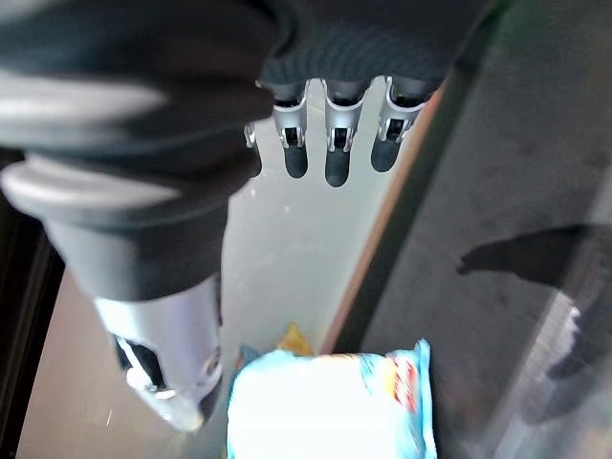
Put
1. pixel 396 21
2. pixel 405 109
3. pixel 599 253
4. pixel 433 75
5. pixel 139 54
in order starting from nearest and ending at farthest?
1. pixel 139 54
2. pixel 396 21
3. pixel 433 75
4. pixel 405 109
5. pixel 599 253

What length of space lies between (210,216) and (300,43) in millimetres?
42

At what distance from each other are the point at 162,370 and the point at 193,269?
0.096 feet

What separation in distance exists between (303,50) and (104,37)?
4.3 centimetres

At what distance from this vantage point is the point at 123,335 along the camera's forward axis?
6.7 centimetres

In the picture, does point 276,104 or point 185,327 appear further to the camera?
point 276,104

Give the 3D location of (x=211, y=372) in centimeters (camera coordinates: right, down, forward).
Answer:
(-2.2, 3.6, 8.4)

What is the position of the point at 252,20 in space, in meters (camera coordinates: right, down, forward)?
(-0.006, -0.036, 0.049)

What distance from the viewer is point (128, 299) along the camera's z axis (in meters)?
0.061

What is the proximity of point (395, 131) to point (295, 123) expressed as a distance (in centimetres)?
5.0

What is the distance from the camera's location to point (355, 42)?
69 millimetres

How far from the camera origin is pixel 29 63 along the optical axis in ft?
0.128

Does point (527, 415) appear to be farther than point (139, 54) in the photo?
Yes

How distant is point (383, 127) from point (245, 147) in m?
0.110

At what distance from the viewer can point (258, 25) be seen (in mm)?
50

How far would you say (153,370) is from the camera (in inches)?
2.90

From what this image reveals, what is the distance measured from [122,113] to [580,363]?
24.7cm

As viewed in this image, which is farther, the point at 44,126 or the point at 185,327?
the point at 185,327

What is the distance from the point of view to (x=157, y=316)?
0.065 metres

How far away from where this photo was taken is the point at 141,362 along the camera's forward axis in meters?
0.072

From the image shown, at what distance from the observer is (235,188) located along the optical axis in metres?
0.062

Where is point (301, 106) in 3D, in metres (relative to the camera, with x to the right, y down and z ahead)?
(0.005, -0.067, 0.147)

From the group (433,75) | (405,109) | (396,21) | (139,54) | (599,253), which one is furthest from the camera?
(599,253)
